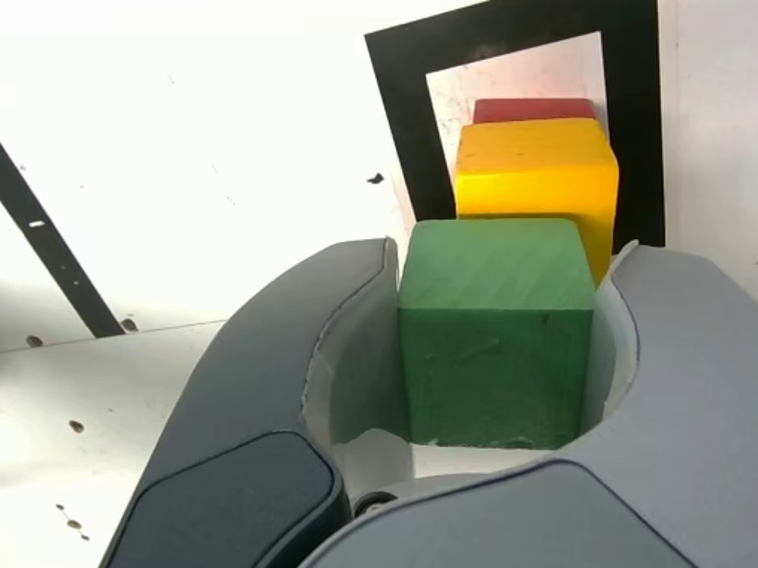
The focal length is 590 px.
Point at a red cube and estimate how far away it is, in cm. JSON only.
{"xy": [535, 108], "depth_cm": 21.2}
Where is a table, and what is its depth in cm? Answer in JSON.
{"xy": [192, 121], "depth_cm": 23.6}
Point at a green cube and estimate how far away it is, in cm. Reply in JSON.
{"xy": [492, 334], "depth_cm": 11.3}
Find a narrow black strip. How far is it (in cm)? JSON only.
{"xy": [15, 196], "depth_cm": 26.9}
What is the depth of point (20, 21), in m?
0.223
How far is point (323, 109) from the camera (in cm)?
22.5
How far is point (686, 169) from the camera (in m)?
0.218
